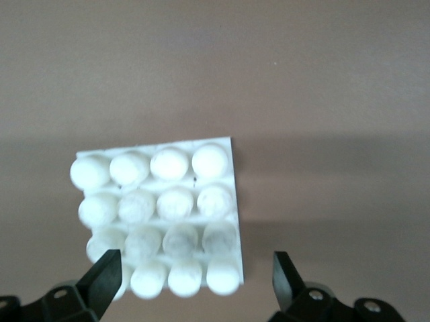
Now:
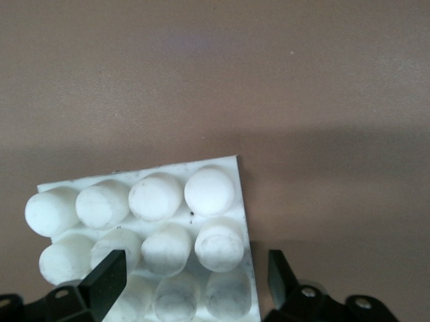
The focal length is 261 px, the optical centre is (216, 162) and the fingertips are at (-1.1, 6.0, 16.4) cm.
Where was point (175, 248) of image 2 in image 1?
[183, 202]
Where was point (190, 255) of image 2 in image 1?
[192, 208]
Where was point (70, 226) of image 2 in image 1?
[104, 183]
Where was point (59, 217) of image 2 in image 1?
[97, 175]
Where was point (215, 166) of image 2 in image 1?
[214, 143]
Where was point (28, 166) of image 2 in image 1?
[69, 137]
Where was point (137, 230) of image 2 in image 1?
[152, 190]
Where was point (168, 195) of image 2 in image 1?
[180, 163]
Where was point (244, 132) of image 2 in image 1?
[237, 120]
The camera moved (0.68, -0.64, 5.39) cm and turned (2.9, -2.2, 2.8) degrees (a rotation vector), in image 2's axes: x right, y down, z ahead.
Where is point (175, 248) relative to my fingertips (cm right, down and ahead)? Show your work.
Match in image 1: (183, 202)
Lens distortion: small
Corrected for the turn = (183, 202) rotated by (-2.9, 2.2, -2.8) degrees = (195, 217)
Parallax in y = 217 − 248 = -31 px
Pixels from centre = 217 − 162 = 55 px
Depth = (focal length × move down − pixels from centre × move ahead) ÷ parallax = (261 × (-0.64) − 55 × 5.39) ÷ (-31) = (-167.04 − 296.45) ÷ (-31) = -463.49 ÷ (-31) = 15.0 cm
Right of the camera = (x − centre x) × depth ÷ focal length = (175 − 216) × 15.0 ÷ 261 = -2.4 cm
Down from the camera = (y − centre y) × depth ÷ focal length = (248 − 162) × 15.0 ÷ 261 = 4.9 cm
From the fingertips = (right, down, depth) − fingertips = (-2.4, 4.9, 15.0) − (-1.1, 6.0, 16.4) = (-1.3, -1.1, -1.4) cm
Between the fingers? maybe
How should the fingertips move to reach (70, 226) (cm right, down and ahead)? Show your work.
Match in image 1: (104, 183)
Lens distortion: small
Corrected for the turn = (104, 183) rotated by (-2.9, 2.2, -2.8) degrees = (117, 201)
Parallax in x = 117 − 70 = 47 px
Pixels from centre = 117 − 216 = -99 px
Depth = (focal length × move right − pixels from centre × move ahead) ÷ parallax = (261 × 0.68 − (-99) × 5.39) ÷ 47 = (177.48 − (-533.61)) ÷ 47 = 711.09 ÷ 47 = 15.1 cm
Right of the camera = (x − centre x) × depth ÷ focal length = (70 − 216) × 15.1 ÷ 261 = -8.4 cm
Down from the camera = (y − centre y) × depth ÷ focal length = (226 − 162) × 15.1 ÷ 261 = 3.7 cm
From the fingertips = (right, down, depth) − fingertips = (-8.4, 3.7, 15.1) − (-1.1, 6.0, 16.4) = (-7.3, -2.3, -1.3) cm
Between the fingers? no
